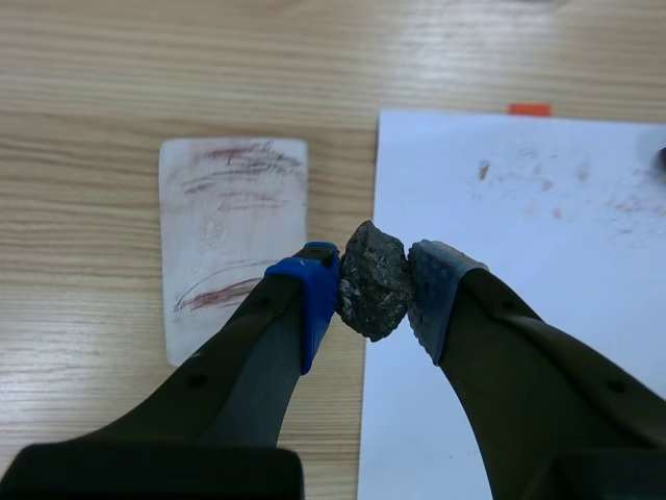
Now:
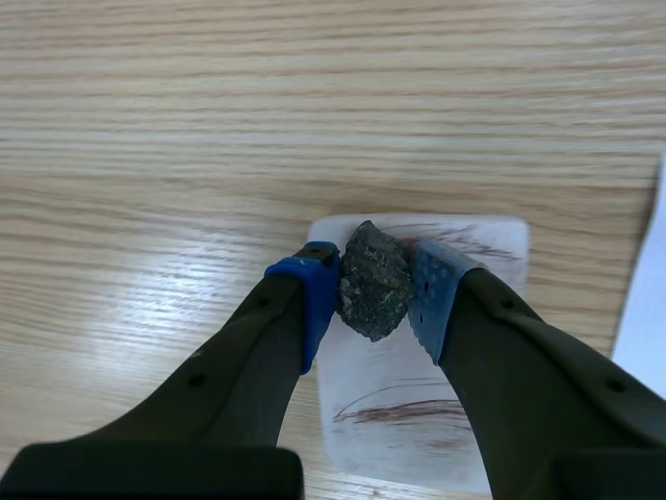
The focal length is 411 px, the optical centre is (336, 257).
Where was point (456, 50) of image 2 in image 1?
[260, 41]
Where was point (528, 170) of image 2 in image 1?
[307, 117]
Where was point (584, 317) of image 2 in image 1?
[351, 218]
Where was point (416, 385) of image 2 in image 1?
[238, 266]
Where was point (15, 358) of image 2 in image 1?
out of view
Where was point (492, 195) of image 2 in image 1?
[287, 133]
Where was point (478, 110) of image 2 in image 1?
[275, 78]
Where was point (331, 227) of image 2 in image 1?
[176, 144]
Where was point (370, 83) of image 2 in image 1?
[207, 56]
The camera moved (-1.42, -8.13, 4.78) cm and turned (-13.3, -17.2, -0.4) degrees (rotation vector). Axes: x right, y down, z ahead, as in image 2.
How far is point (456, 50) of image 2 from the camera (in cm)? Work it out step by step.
Match in image 1: (260, 41)
Lens distortion: small
Without the rotation = (260, 41) rotated by (13.3, 17.2, 0.4) degrees = (385, -98)
Shift in y = -98 − 50 = -148 px
Pixels from centre = -98 − 257 = -355 px
Depth = (focal length × move down − pixels from centre × move ahead) ÷ shift = (411 × (-8.13) − (-355) × 4.78) ÷ (-148) = (-3341.43 − (-1696.9)) ÷ (-148) = -1644.53 ÷ (-148) = 11.1 cm
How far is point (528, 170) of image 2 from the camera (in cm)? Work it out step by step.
Match in image 1: (307, 117)
Lens distortion: small
Without the rotation = (307, 117) rotated by (13.3, 17.2, 0.4) degrees = (438, -7)
Shift in y = -7 − 170 = -177 px
Pixels from centre = -7 − 257 = -264 px
Depth = (focal length × move down − pixels from centre × move ahead) ÷ shift = (411 × (-8.13) − (-264) × 4.78) ÷ (-177) = (-3341.43 − (-1261.92)) ÷ (-177) = -2079.51 ÷ (-177) = 11.7 cm
